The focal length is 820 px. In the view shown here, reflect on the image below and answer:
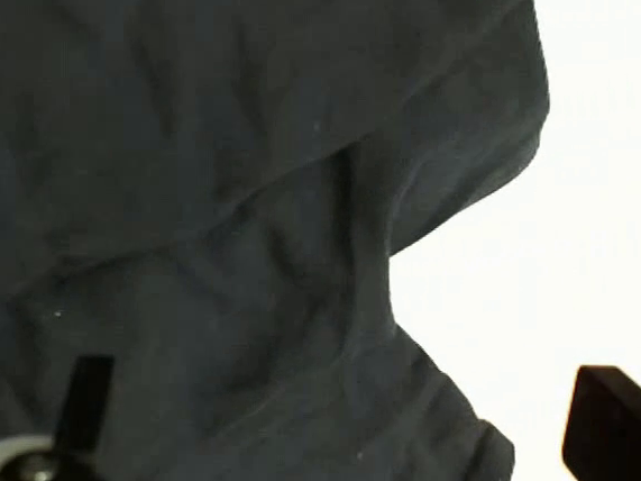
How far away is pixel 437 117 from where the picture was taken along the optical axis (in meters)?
0.30

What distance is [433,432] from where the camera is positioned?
1.249 ft

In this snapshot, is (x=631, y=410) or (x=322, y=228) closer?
(x=631, y=410)

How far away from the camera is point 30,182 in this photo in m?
0.22

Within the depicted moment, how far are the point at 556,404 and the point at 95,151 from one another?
0.897 feet

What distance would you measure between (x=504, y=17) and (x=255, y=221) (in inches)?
4.41

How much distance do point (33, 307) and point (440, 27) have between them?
0.16 m

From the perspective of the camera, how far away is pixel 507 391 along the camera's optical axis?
0.40 metres

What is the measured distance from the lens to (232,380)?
0.30m

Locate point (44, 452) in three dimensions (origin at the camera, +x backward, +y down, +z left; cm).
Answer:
(-10.9, 2.9, 3.8)

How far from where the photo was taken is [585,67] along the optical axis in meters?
0.37

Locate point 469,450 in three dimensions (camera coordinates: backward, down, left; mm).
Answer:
(-393, 98, -69)

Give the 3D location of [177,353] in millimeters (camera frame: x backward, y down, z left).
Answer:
(-287, 40, 51)

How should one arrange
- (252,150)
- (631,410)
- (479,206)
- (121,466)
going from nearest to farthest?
(631,410)
(252,150)
(121,466)
(479,206)

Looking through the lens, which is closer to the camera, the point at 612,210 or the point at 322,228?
the point at 322,228

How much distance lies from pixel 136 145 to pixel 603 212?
0.786 feet

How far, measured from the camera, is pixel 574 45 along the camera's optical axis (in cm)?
36.2

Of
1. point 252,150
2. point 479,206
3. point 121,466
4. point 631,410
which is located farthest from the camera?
point 479,206

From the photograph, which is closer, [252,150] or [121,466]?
[252,150]

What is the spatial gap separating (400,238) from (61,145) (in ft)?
0.50

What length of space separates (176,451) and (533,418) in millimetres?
185

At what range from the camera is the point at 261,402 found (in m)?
0.32

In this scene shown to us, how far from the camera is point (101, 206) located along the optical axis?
0.764 feet
